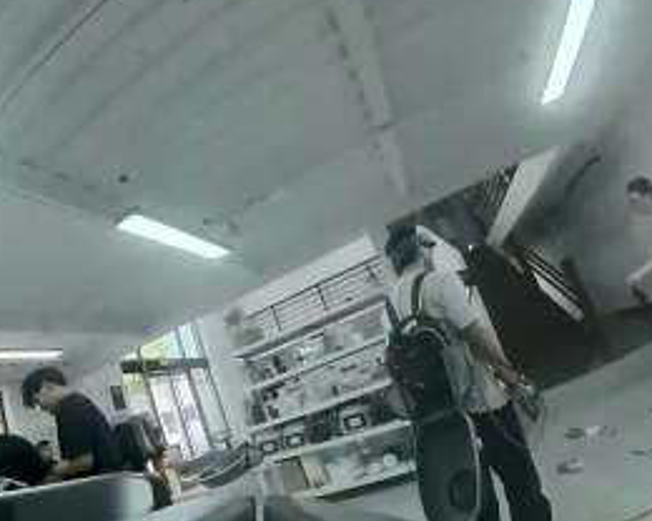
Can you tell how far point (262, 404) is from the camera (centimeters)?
Close to 399.9cm.
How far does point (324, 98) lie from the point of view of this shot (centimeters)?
It's about 256.5cm away.
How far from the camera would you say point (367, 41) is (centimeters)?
Its depth is about 209.5cm.
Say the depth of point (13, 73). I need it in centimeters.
Somewhere near 142.4cm.
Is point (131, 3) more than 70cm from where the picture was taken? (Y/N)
Y.
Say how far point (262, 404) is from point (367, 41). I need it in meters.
Approximately 3.578m.
